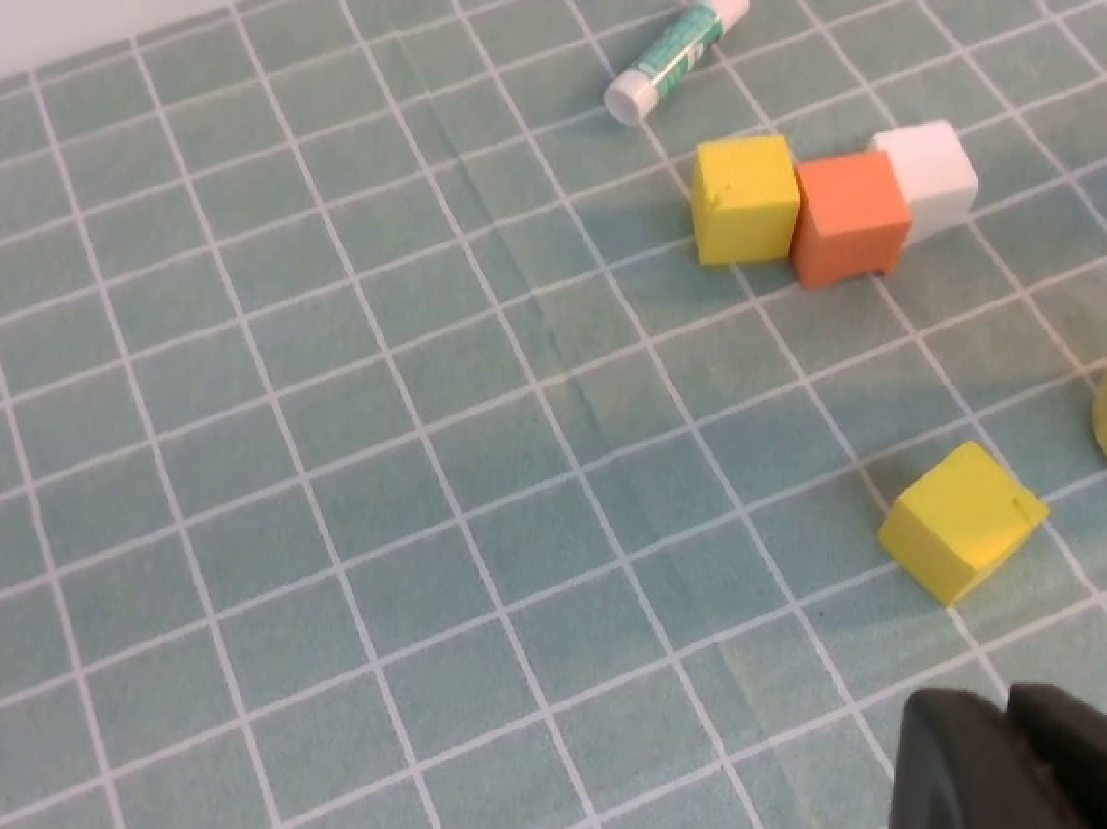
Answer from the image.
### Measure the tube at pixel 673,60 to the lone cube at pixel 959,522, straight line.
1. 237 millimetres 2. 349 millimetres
1. 237 millimetres

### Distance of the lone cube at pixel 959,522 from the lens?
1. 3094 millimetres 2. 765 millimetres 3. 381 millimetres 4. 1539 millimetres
3. 381 millimetres

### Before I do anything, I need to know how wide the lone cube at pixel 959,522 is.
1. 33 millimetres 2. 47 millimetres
2. 47 millimetres

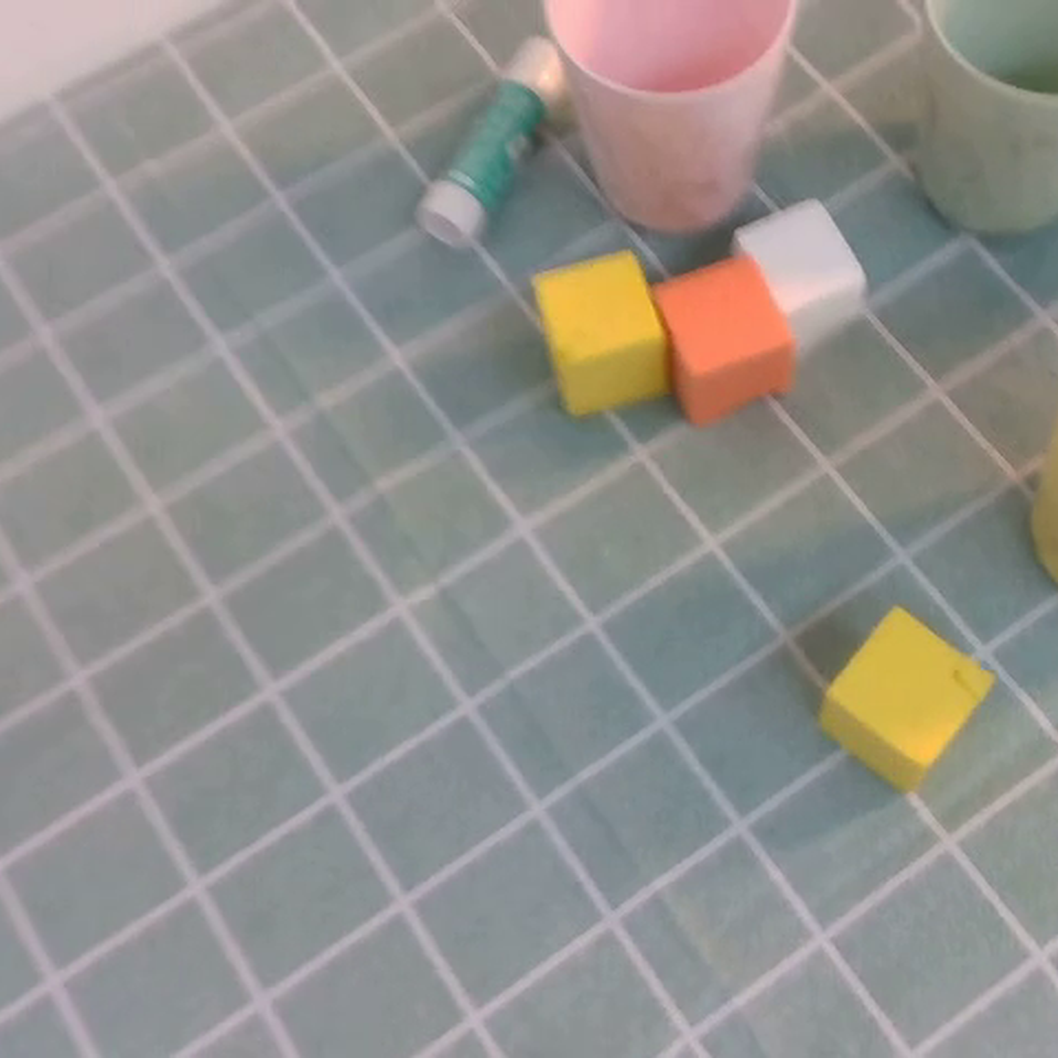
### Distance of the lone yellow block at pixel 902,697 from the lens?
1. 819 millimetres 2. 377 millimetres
2. 377 millimetres

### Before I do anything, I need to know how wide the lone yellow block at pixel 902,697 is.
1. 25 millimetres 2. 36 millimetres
2. 36 millimetres

